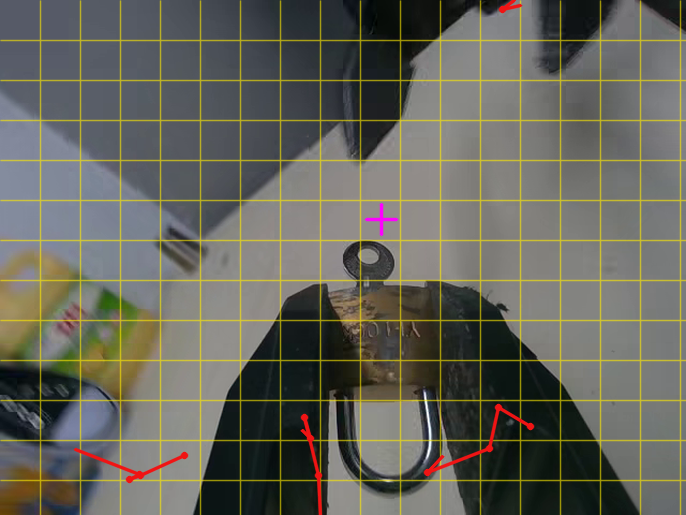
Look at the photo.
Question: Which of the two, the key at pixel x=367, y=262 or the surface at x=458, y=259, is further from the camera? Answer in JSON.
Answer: {"estimate": "surface at x=458, y=259"}

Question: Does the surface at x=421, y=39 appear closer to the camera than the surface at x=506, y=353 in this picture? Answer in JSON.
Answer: {"estimate": false}

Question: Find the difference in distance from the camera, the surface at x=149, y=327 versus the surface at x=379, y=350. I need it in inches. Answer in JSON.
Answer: {"estimate_in": 21.9}

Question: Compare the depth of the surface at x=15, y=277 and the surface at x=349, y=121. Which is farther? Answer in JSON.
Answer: {"estimate": "surface at x=15, y=277"}

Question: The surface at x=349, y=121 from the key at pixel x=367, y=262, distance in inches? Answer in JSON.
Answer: {"estimate_in": 2.2}

